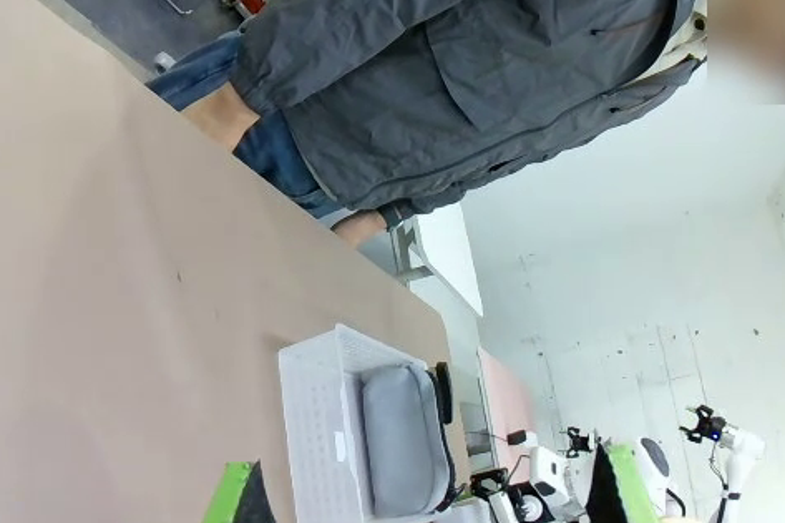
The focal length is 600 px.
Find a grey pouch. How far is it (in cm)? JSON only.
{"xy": [407, 404], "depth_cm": 72.1}
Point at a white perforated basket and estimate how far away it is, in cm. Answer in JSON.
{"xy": [322, 367], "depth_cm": 57.4}
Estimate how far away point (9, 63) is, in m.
0.34
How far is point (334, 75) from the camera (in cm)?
62.1
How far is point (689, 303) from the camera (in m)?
3.46
